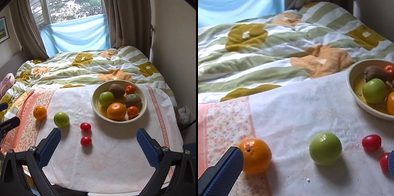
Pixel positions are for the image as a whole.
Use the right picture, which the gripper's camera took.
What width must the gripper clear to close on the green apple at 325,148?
about 0.052 metres
